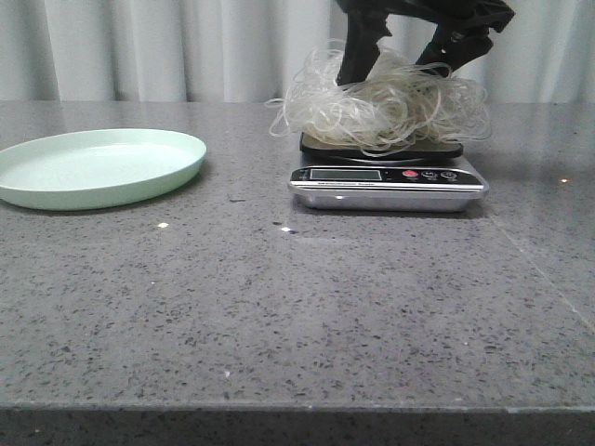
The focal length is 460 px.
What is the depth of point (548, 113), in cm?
76.4
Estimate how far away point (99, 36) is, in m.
0.75
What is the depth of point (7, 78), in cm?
76.3
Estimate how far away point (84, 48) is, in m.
0.74
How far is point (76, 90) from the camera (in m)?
0.76
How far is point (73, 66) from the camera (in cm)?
74.4
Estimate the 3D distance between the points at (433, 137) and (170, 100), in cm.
52.0
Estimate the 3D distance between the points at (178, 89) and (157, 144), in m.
0.32
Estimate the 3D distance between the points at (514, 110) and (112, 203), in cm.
73.7
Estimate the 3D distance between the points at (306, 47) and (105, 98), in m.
0.35
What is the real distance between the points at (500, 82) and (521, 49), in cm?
6.0
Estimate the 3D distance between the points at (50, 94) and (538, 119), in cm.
86.7
